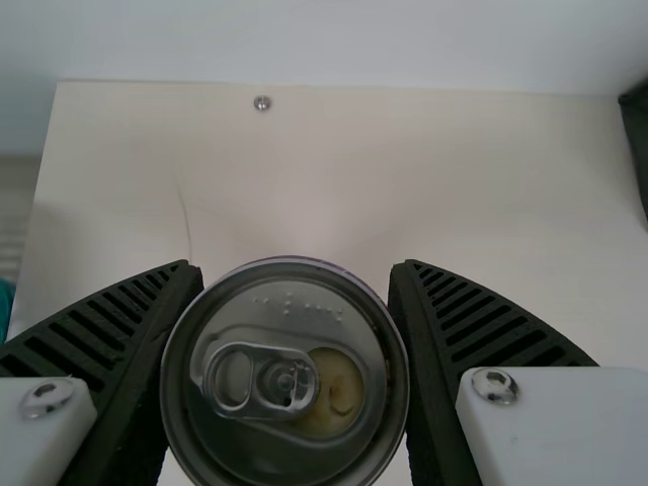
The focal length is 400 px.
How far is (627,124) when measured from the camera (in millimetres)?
337

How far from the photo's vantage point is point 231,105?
322 mm

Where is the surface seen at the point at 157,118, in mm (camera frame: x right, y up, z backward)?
(-134, 95, -316)

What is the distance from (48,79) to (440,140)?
1.069 ft

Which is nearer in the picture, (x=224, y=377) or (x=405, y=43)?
(x=224, y=377)

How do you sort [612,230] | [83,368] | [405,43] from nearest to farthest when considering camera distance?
[83,368]
[405,43]
[612,230]

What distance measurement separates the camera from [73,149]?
12.05 inches

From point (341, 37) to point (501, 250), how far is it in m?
0.198

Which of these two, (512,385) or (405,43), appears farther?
(405,43)

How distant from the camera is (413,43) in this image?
287mm

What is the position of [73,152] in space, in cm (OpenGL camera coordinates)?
(-19.6, 6.6, -30.5)

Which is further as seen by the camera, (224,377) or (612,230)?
(612,230)

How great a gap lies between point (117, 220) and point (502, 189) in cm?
30.0

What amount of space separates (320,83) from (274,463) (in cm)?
30.3

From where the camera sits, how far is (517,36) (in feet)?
0.923

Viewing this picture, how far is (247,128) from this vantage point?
1.044 ft

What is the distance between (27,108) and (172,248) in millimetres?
214

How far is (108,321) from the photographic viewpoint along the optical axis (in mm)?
90

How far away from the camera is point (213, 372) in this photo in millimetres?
86

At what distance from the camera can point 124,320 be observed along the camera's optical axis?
91mm

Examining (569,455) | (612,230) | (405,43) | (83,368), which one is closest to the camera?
(569,455)

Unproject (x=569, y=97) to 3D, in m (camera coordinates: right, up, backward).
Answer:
(0.216, 0.122, -0.343)

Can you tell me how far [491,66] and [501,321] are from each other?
0.285 metres
